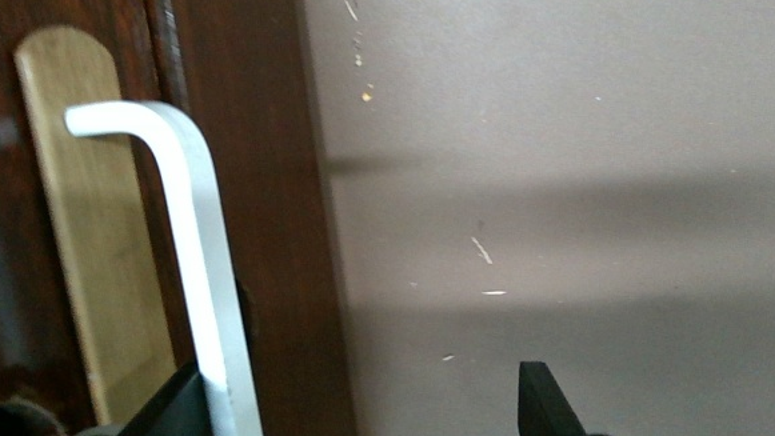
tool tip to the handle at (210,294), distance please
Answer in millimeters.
62
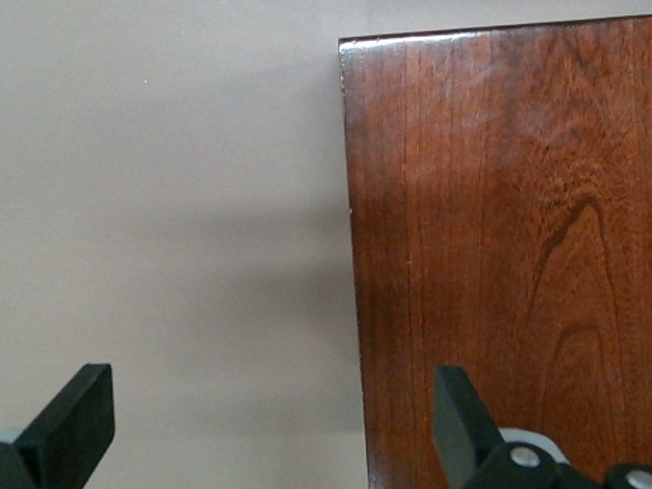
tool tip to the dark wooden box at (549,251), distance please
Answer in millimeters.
265
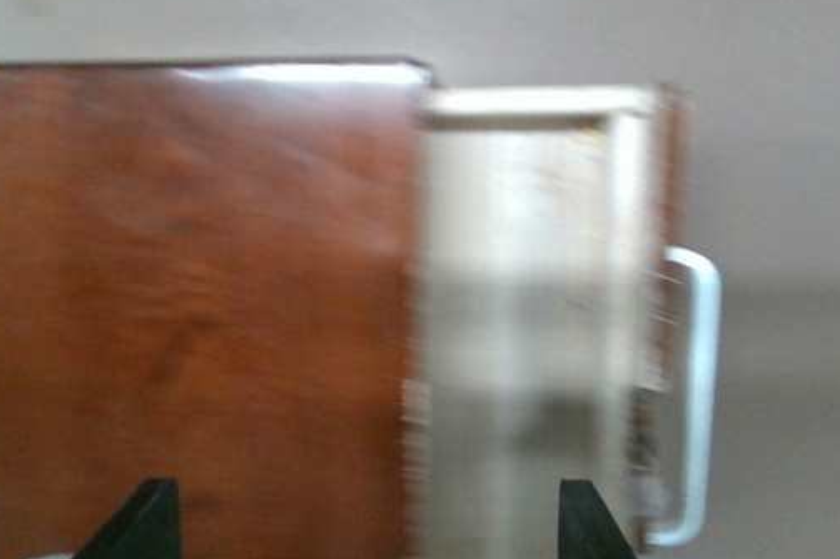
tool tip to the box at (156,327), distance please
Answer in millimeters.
177
